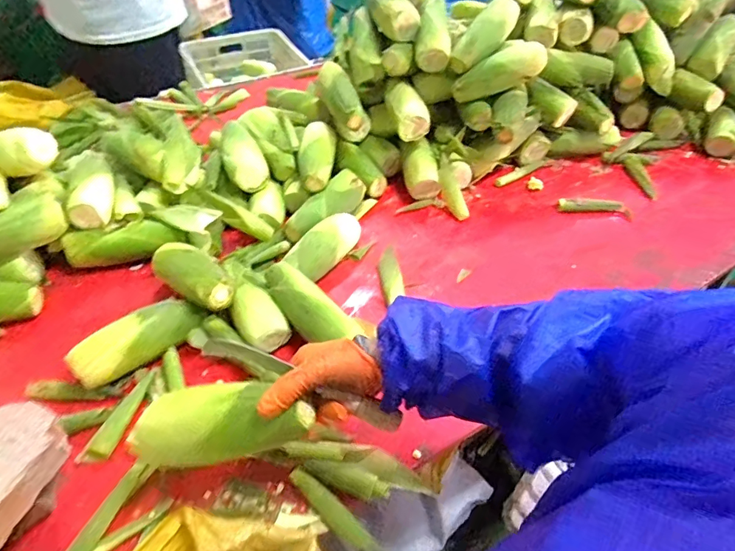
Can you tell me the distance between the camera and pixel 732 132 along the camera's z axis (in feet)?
3.47

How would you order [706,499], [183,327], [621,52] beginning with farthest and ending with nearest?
[621,52]
[183,327]
[706,499]

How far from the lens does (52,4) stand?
1247 millimetres

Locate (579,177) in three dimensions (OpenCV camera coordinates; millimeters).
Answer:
(485, -224, 1077)

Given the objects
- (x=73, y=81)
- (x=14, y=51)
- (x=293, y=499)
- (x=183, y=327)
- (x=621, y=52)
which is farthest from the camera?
(x=14, y=51)

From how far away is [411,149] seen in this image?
103.7 cm

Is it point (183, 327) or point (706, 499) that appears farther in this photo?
point (183, 327)

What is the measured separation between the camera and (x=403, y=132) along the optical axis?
981 mm

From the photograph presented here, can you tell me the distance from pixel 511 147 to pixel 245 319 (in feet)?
2.19

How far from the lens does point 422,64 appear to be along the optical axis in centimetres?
99.1

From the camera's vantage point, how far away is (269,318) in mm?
718

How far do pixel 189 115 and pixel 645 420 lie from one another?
126.2 centimetres

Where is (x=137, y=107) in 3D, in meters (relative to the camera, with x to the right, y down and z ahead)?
(-0.584, -0.428, 1.234)

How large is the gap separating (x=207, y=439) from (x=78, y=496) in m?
0.25

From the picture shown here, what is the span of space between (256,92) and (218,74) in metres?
0.80

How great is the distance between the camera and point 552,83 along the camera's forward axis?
105.6 centimetres

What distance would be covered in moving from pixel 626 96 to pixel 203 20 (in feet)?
6.84

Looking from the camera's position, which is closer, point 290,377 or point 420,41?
point 290,377

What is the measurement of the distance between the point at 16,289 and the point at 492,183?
911 millimetres

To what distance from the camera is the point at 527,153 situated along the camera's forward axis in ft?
3.63

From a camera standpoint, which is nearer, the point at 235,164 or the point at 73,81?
the point at 235,164

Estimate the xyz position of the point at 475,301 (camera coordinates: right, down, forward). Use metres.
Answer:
(0.189, 0.044, 0.828)

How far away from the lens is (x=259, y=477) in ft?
1.96
